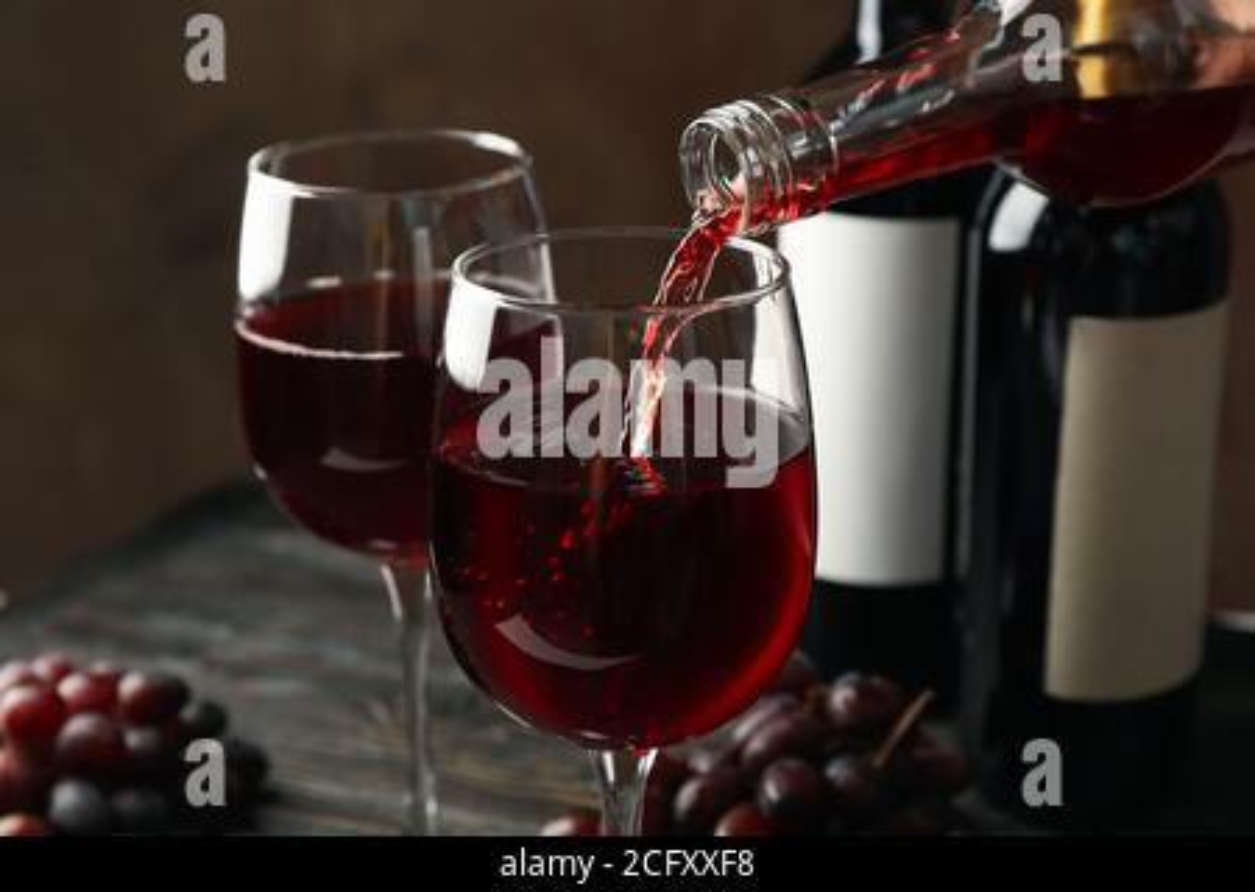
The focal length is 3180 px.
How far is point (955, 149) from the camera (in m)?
0.765
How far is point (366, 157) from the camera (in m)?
0.871
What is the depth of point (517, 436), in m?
0.722
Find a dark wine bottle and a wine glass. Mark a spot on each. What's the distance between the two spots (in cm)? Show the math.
Dark wine bottle: at (1091, 494), depth: about 86.6 cm
Wine glass: at (363, 344), depth: about 81.8 cm
Offset across the image: about 19.8 cm
Depth offset = 86.6 - 81.8 = 4.8 cm
Distance = sqrt(offset across the image^2 + depth offset^2) = sqrt(19.8^2 + 4.8^2) = 20.4 cm
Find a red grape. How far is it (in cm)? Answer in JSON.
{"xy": [782, 740], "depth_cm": 87.1}
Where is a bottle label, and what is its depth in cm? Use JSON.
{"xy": [1133, 505], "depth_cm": 86.6}
